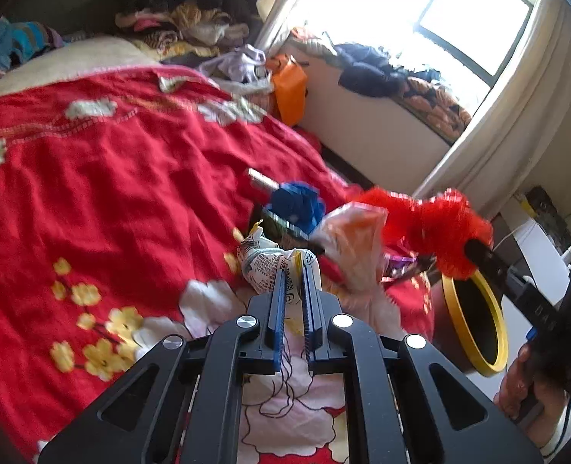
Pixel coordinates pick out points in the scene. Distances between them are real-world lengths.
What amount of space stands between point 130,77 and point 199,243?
51.7 cm

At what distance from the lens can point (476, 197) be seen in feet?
3.51

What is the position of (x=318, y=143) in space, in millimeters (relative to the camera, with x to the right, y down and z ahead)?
(225, -616, 1548)

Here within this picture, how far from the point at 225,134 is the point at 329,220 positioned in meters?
0.24

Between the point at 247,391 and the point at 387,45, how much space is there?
2.38 metres

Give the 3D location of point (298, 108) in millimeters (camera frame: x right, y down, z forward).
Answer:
(83, -812, 1401)

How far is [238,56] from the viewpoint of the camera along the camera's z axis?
1080mm

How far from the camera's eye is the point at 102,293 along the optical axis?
138 millimetres

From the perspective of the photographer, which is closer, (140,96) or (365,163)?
(140,96)

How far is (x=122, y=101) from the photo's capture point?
0.30 m

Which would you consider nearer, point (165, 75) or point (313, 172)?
point (313, 172)

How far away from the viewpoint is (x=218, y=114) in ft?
1.24

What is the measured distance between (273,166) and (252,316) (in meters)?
0.27

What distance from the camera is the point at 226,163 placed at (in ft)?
0.97

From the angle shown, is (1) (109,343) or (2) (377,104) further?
(2) (377,104)

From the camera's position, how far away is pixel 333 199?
0.34m

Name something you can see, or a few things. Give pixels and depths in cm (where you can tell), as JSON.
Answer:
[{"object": "clear orange-tinted bag", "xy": [352, 233]}, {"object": "red flowered blanket", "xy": [118, 176], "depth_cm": 19.0}, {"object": "bin", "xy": [462, 283]}, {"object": "crumpled white printed wrapper", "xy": [262, 262]}]

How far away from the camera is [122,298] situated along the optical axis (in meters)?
0.14
